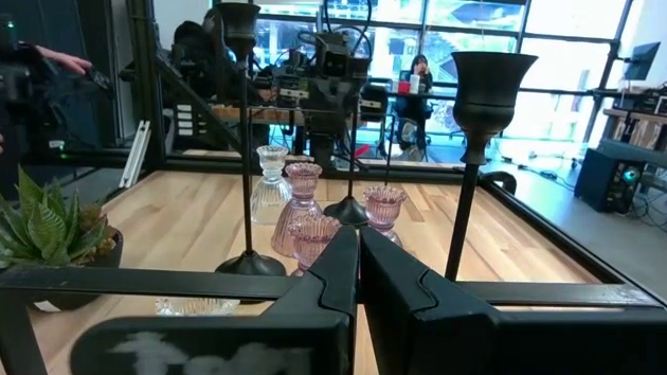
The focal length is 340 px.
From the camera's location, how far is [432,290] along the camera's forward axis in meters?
0.068

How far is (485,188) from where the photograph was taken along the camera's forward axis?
783mm

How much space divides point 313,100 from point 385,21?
3.723 metres

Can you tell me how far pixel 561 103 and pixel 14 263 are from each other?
520.0 cm

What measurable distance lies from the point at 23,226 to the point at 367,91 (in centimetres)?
48.8

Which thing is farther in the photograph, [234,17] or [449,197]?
[449,197]

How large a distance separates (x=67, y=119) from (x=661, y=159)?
4155mm

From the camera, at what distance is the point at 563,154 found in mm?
4503

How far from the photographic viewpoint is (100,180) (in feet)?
2.451

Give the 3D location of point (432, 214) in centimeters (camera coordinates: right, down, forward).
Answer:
(17.7, 4.8, 62.5)

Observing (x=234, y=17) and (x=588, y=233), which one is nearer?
(x=234, y=17)

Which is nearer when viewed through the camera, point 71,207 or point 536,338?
point 536,338

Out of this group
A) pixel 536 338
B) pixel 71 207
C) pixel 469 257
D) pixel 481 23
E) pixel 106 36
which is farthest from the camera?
pixel 481 23

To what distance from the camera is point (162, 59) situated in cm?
68.2

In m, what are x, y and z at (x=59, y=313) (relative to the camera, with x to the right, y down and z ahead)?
(-0.264, 0.121, 0.326)

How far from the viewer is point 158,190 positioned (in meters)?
0.644

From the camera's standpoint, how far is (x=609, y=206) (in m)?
3.249

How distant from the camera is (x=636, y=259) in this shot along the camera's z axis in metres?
2.483

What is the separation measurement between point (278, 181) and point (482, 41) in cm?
420.4

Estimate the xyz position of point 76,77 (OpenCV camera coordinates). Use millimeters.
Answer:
(-603, -258, 799)

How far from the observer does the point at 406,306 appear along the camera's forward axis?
0.066 metres

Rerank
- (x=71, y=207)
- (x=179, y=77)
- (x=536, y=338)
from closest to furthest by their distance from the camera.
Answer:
(x=536, y=338)
(x=71, y=207)
(x=179, y=77)

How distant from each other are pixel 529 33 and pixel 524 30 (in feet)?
0.355
